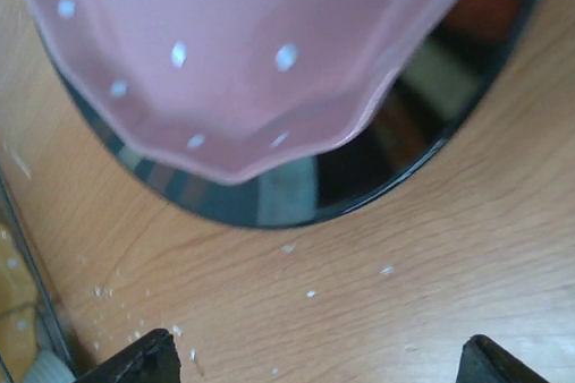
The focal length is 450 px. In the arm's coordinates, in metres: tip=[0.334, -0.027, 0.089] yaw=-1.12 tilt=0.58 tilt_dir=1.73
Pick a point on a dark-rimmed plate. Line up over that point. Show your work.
Dark-rimmed plate: at (405, 138)
Going straight down, the gripper lands at: (440, 227)
Gap right in the image ≈ -0.004 m
Gap up in the image ≈ 0.036 m
Image right, in the arm's axes = (cos(yaw), sin(yaw)) = (cos(-1.12), sin(-1.12)) = (0.436, -0.900)
Image up, in the arm's axes = (-sin(yaw), cos(yaw)) = (0.900, 0.436)
Move = gap right × image right + gap up × image up = -0.004 × (0.436, -0.900) + 0.036 × (0.900, 0.436) = (0.031, 0.019) m
New position = tip + move = (0.334, -0.027) + (0.031, 0.019) = (0.365, -0.008) m
Distance to move = √(0.031² + 0.019²) = 0.036 m
Lined up before the move (within 0.02 m)? 0.036 ≥ 0.02, so no
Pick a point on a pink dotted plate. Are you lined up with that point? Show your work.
Pink dotted plate: at (246, 31)
Going straight down, the gripper lands at: (440, 227)
Gap right in the image ≈ -0.059 m
Gap up in the image ≈ 0.068 m
Image right, in the arm's axes = (cos(yaw), sin(yaw)) = (cos(-1.12), sin(-1.12)) = (0.436, -0.900)
Image up, in the arm's axes = (-sin(yaw), cos(yaw)) = (0.900, 0.436)
Move = gap right × image right + gap up × image up = -0.059 × (0.436, -0.900) + 0.068 × (0.900, 0.436) = (0.035, 0.083) m
New position = tip + move = (0.334, -0.027) + (0.035, 0.083) = (0.369, 0.056) m
Distance to move = √(0.035² + 0.083²) = 0.090 m
Lined up (within 0.02 m)? 0.090 ≥ 0.02, so no
